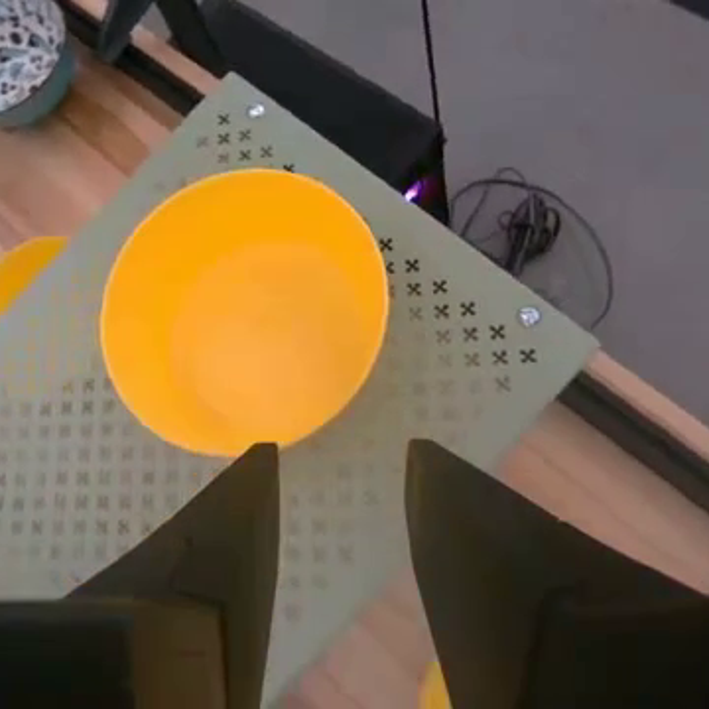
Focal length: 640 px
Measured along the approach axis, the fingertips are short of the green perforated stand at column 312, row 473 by 0.147 m.
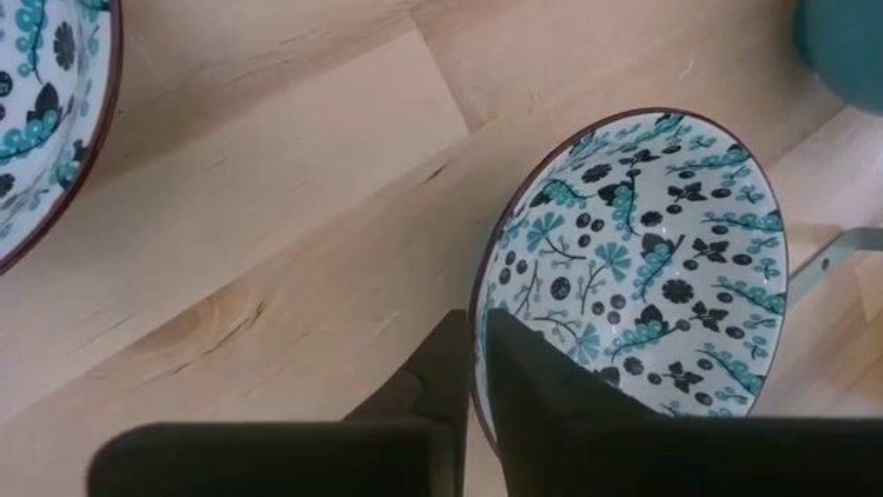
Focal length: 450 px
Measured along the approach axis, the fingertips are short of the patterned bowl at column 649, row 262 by 0.067 m.
